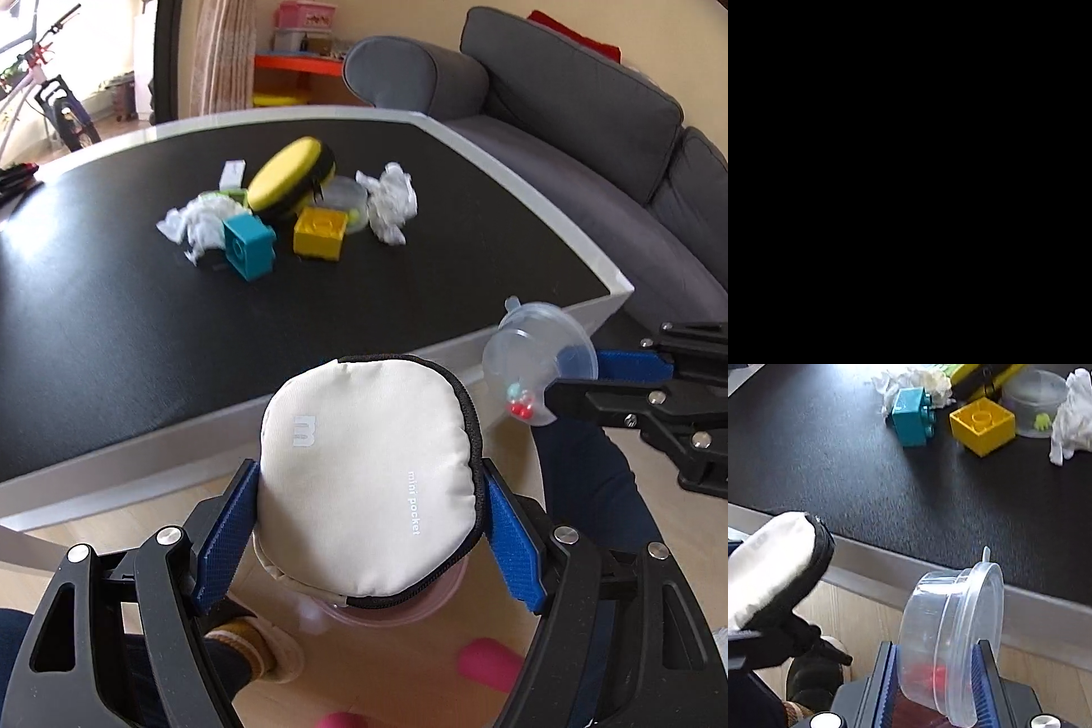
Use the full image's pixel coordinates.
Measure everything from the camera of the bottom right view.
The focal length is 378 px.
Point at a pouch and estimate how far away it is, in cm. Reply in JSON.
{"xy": [764, 584], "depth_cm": 14.8}
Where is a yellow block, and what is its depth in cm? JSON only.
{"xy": [985, 428], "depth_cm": 23.6}
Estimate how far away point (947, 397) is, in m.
0.278
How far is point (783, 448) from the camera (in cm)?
29.8
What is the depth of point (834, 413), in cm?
31.3
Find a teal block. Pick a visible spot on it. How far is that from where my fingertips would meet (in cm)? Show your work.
Where the fingertips would meet: at (934, 666), depth: about 12.9 cm
Teal block: at (911, 415), depth: about 24.1 cm
Forward = object depth - fingertip depth = 24.1 - 12.9 = 11.2 cm
Right of the fingertips: about -1.5 cm
Down from the fingertips: about -13.5 cm
Distance = sqrt(forward^2 + right^2 + down^2) = sqrt(11.2^2 + (-1.5)^2 + (-13.5)^2) = 17.6 cm
